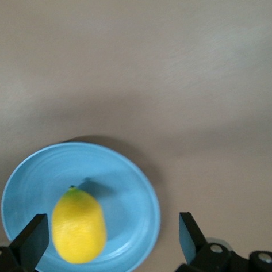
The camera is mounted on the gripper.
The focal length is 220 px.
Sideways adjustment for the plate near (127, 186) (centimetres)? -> right 1.1
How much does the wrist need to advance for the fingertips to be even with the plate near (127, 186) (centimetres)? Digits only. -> 11.6
